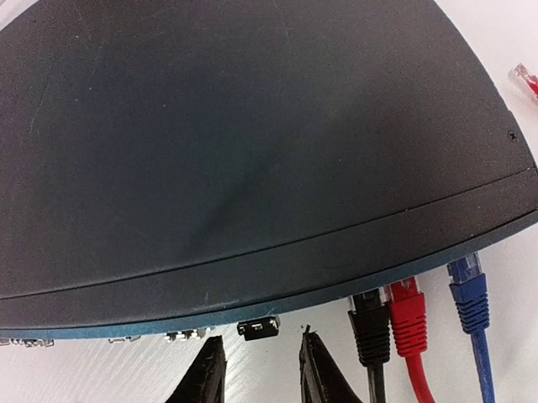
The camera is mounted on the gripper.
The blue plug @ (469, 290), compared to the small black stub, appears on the right side in the image.
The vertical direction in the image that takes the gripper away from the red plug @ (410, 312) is down.
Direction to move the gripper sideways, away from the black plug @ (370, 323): left.
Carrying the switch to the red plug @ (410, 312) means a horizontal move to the right in the frame.
